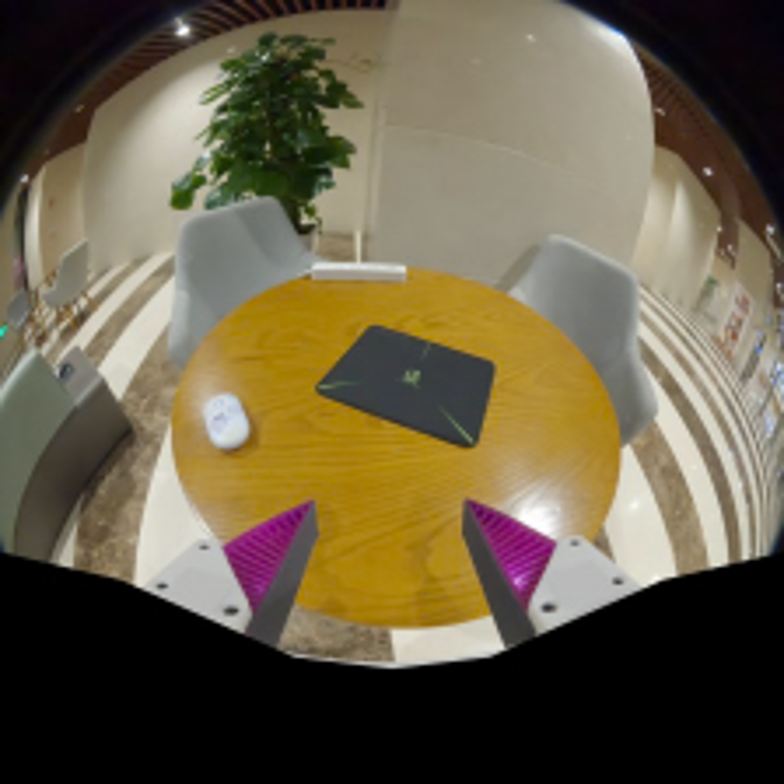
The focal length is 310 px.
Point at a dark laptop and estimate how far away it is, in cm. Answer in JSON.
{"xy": [425, 376], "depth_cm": 48.7}
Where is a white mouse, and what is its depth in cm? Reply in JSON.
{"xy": [225, 421], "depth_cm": 35.9}
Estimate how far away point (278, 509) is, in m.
0.31
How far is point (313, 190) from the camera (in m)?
1.22
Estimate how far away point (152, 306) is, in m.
2.02
